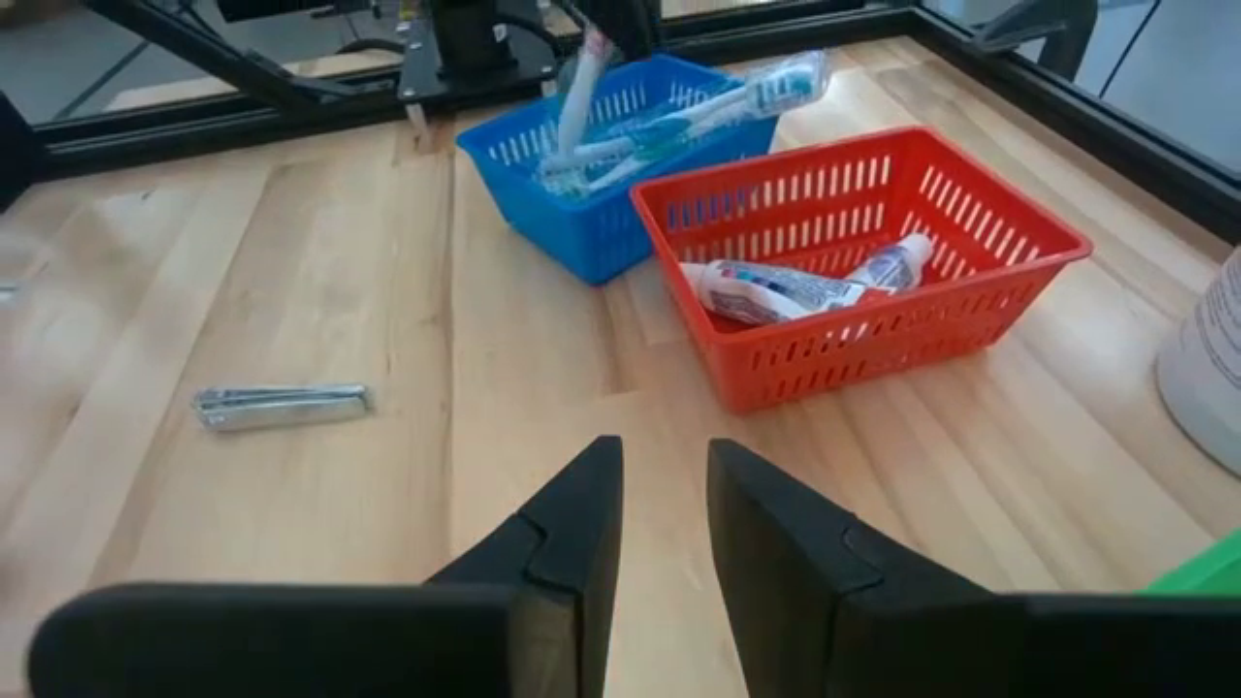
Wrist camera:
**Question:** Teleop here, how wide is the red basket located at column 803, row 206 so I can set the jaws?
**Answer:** Approximately 0.153 metres

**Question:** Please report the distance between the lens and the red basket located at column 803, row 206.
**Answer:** Approximately 0.314 metres

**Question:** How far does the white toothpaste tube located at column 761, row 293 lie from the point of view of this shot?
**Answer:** Approximately 0.271 metres

